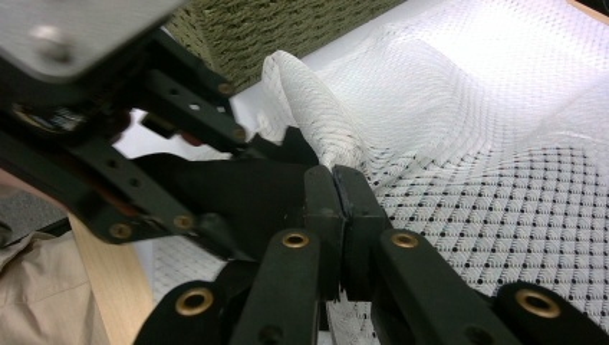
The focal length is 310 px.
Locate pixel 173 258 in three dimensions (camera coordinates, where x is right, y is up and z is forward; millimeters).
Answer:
(-96, -63, 228)

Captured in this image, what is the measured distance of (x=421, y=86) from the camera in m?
0.286

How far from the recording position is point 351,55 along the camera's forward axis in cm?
31.3

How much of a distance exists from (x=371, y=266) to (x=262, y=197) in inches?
2.72

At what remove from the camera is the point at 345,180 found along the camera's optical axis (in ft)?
0.319

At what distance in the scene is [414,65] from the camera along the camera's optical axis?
11.78 inches

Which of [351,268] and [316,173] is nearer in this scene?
[351,268]

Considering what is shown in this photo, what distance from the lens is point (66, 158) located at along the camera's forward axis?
0.113m

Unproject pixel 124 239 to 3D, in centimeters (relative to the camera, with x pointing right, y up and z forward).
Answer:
(-7.1, -2.7, 12.2)

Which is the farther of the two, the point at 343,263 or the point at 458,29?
the point at 458,29

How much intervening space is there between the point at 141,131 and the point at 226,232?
20.2cm

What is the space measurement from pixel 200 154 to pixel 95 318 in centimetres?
16.4

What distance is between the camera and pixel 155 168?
0.139 metres

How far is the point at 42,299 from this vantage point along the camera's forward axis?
260 mm

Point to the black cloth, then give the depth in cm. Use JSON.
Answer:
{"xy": [237, 187], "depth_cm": 14.3}

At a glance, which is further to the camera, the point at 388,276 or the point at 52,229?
the point at 52,229

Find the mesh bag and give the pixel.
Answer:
(316, 122)

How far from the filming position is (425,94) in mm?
280

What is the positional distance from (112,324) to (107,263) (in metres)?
0.047
